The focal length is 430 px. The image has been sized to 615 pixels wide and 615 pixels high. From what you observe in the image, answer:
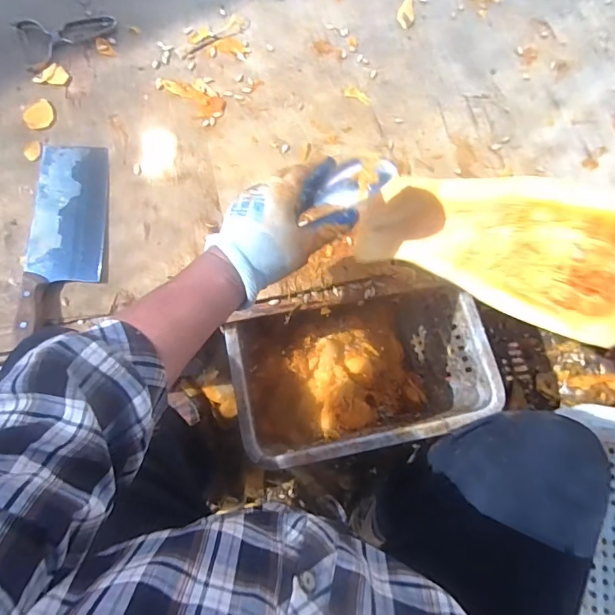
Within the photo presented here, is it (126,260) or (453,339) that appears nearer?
(126,260)

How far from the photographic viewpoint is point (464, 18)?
0.716m

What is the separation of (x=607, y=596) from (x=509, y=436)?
608 millimetres

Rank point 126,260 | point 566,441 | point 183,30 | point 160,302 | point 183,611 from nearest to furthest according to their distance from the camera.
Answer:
point 183,611 → point 160,302 → point 566,441 → point 126,260 → point 183,30

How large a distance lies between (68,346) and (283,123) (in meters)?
0.474

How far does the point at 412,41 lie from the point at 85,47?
1.672 ft

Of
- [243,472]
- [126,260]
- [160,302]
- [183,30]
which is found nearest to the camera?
[160,302]

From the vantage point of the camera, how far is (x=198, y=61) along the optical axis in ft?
2.125

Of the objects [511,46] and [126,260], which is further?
[511,46]

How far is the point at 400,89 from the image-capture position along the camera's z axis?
0.658 metres

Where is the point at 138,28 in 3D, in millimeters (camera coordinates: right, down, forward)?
(-268, -440, 653)

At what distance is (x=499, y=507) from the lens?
42.0 cm

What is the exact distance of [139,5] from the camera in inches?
26.31

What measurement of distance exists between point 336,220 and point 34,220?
42.0cm

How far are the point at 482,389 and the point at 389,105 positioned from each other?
434mm

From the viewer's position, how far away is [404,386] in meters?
0.808

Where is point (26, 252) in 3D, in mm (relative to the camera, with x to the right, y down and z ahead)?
(-368, -72, 533)

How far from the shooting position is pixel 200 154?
597 millimetres

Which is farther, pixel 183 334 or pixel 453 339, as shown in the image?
pixel 453 339

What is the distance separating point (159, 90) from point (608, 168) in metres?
0.668

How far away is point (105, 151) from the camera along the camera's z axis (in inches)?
23.27

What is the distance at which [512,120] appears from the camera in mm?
664

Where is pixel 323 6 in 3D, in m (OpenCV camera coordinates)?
(0.023, -0.493, 0.705)
